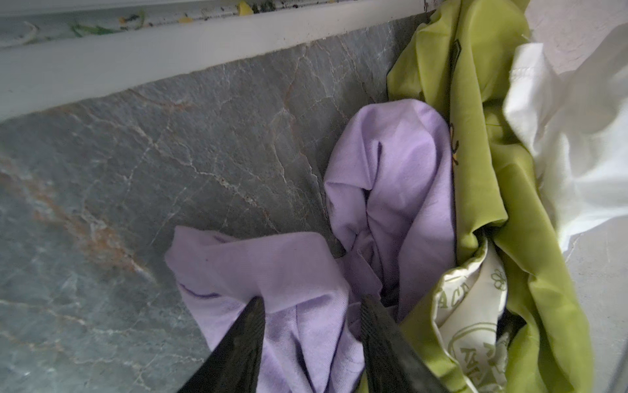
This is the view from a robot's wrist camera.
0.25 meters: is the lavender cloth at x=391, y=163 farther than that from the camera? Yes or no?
no
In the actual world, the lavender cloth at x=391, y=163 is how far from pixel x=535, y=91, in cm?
10.9 centimeters
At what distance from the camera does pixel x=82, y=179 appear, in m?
0.080 meters
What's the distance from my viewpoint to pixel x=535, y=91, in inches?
5.8 inches
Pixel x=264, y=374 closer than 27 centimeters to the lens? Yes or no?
yes
